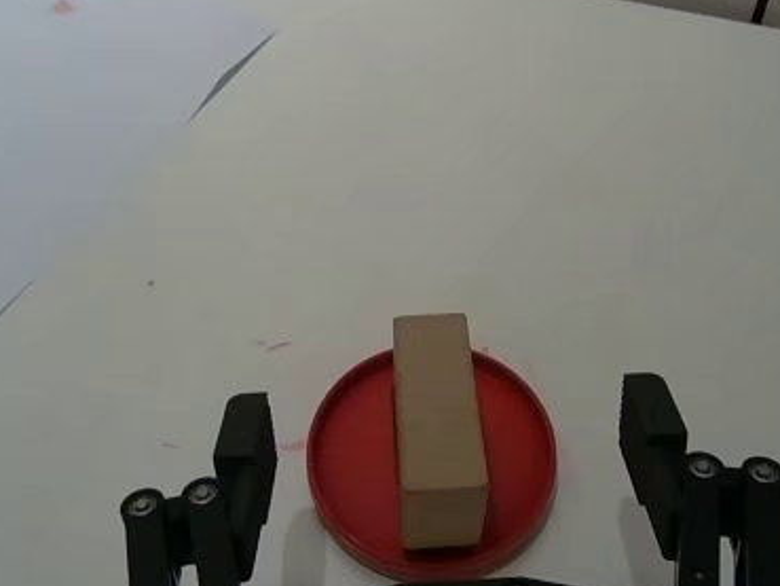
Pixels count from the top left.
Which is at a greater distance from the camera, the white tabletop seen at column 599, row 153 or the small tan wooden block stamp seen at column 440, row 428?
The white tabletop.
What's the small tan wooden block stamp seen at column 440, row 428's width? Report lengths in m. Roughly is fine.
Approximately 0.02 metres.
Along its longest axis, how long is the small tan wooden block stamp seen at column 440, row 428? Report lengths in m. Roughly is fine.
Approximately 0.06 metres.
How far away from the viewer does the round red dish seen at column 354, row 464 sit? Report lengths in m. Roughly is fine.
Approximately 0.22 metres.
